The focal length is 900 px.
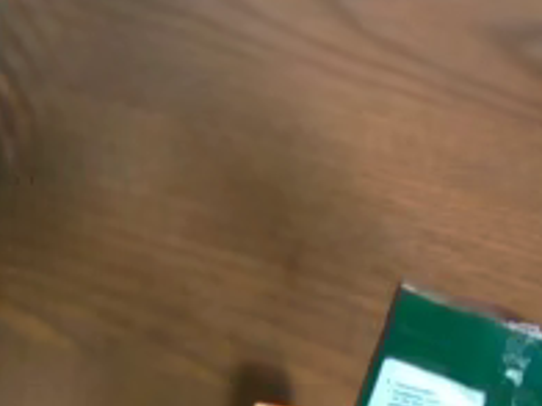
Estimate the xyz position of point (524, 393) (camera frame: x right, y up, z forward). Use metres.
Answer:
(0.120, -0.092, 0.436)

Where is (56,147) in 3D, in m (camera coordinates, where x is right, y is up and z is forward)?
(-0.114, 0.029, 0.470)

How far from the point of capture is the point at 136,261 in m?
0.449

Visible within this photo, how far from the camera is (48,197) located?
0.455m

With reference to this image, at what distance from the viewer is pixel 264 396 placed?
429mm

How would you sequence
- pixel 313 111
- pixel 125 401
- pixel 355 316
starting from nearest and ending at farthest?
pixel 125 401
pixel 355 316
pixel 313 111

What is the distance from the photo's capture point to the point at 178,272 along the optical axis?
0.450m

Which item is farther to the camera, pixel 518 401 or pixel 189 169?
pixel 189 169

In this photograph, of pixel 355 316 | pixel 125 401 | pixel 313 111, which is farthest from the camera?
pixel 313 111

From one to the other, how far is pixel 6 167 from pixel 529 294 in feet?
0.923

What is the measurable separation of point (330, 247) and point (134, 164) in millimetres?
112

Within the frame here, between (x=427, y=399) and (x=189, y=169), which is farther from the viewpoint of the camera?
(x=189, y=169)

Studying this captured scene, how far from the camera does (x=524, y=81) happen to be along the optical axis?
550mm

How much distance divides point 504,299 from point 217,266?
5.98 inches

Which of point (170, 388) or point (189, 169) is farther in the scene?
point (189, 169)

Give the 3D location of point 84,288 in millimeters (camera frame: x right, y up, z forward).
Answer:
(-93, -42, 436)

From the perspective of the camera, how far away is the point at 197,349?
0.433m

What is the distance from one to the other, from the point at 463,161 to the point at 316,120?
3.34 inches

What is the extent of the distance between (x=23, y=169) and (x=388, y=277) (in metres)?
0.197

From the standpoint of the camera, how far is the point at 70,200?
45.7 centimetres

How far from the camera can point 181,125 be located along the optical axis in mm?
490

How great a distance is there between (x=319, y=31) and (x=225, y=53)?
60 mm

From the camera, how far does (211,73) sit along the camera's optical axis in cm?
51.0
